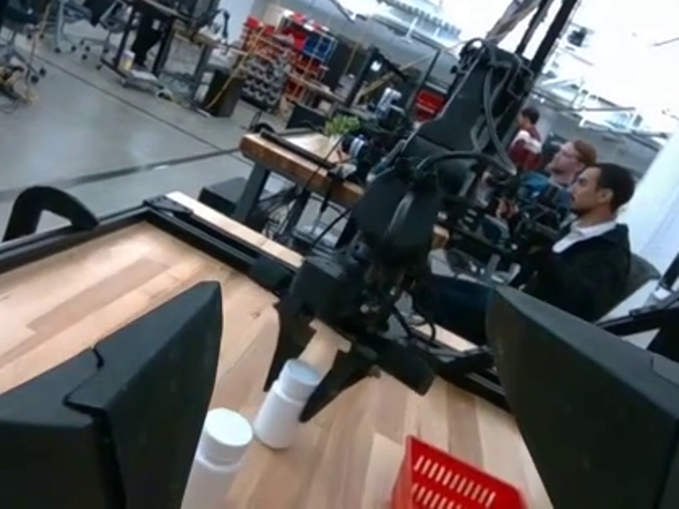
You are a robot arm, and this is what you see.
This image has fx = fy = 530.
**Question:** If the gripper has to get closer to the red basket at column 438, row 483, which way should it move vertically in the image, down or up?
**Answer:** down

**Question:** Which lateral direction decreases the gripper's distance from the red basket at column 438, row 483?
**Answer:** right

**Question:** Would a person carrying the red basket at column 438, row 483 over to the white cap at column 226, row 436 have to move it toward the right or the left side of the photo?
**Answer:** left

